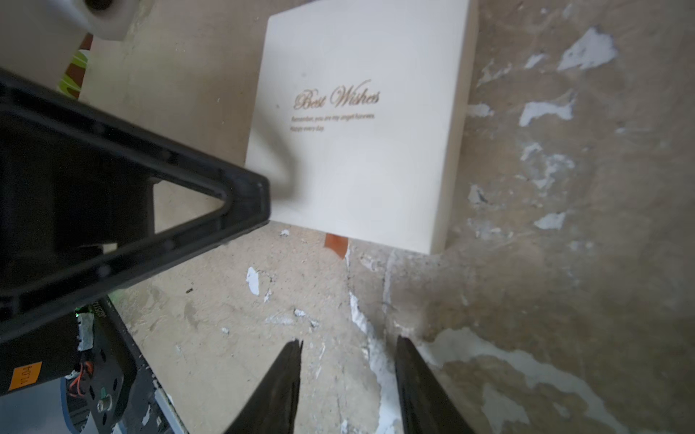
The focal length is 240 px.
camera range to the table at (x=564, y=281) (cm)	8.7
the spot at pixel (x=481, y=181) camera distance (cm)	10.2
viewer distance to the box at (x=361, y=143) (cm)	9.0
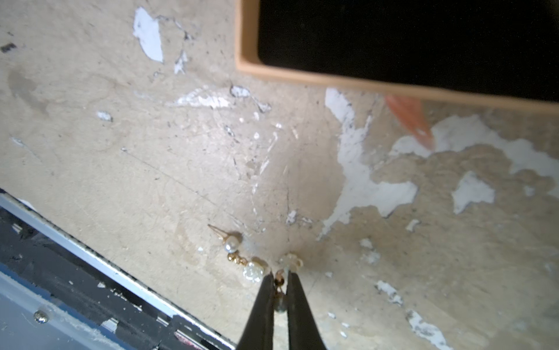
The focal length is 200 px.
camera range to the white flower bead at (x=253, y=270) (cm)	10.4
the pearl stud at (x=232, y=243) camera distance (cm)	9.9
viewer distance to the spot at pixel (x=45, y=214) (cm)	12.1
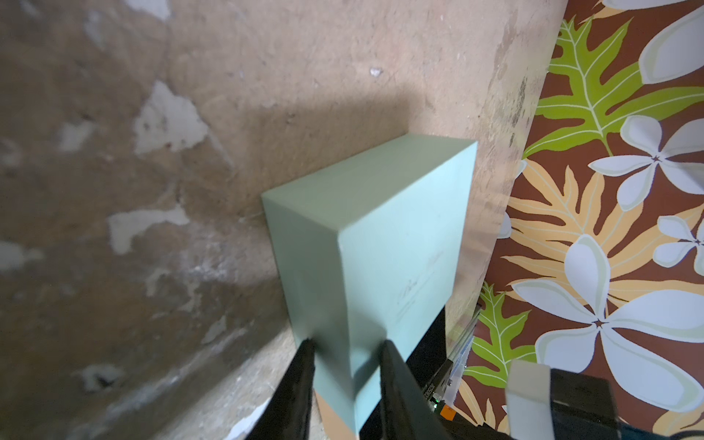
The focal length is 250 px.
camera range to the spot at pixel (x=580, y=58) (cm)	45.1
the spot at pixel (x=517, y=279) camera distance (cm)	53.1
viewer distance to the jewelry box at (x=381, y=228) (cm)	7.0
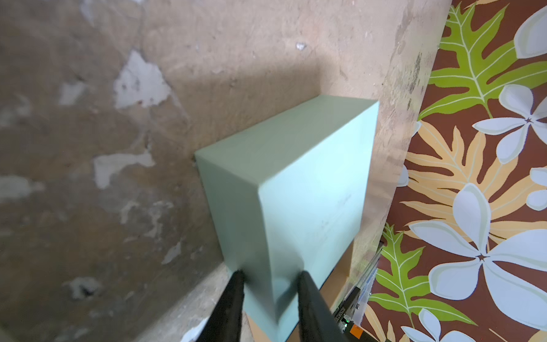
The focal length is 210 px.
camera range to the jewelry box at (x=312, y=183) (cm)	7.9
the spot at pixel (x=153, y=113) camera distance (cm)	6.4
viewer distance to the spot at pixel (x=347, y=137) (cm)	9.1
